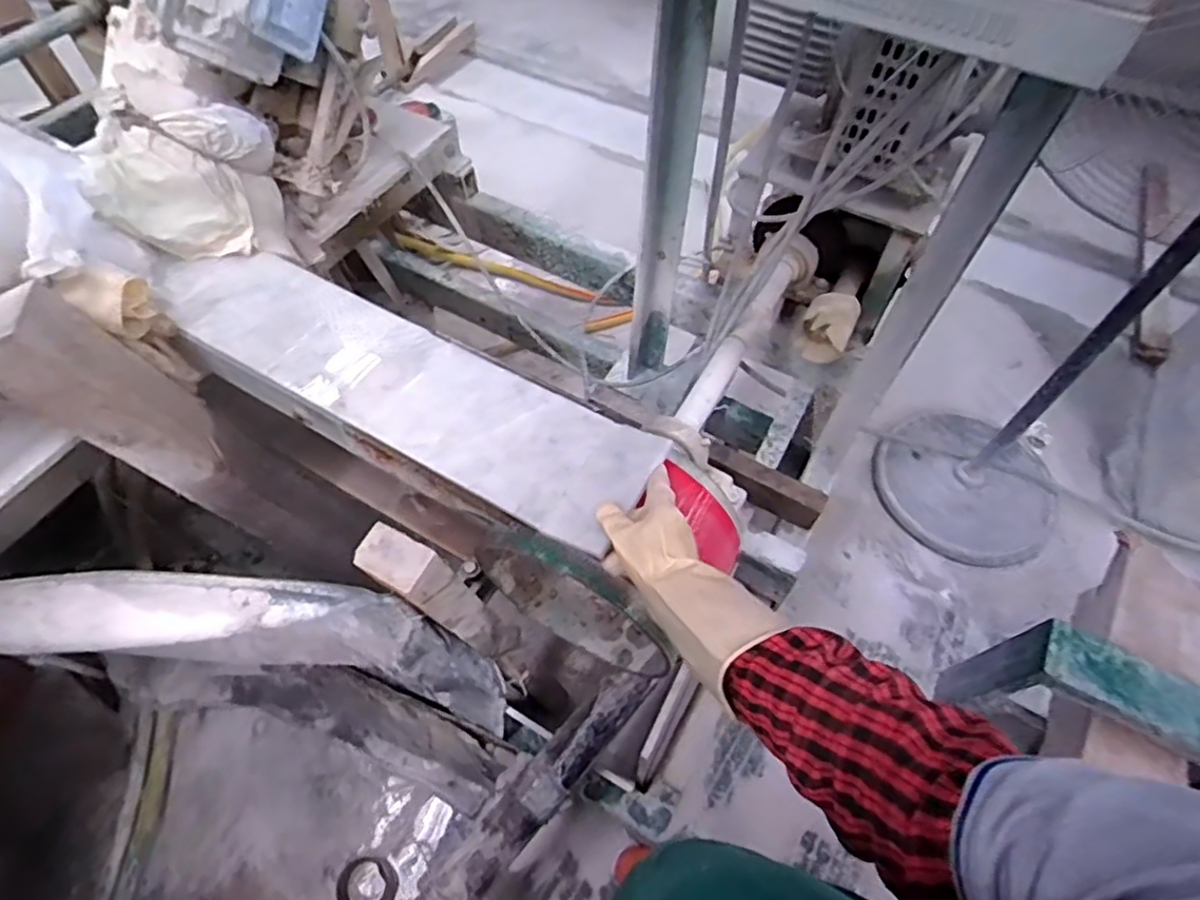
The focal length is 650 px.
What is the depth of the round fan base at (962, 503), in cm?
158.2
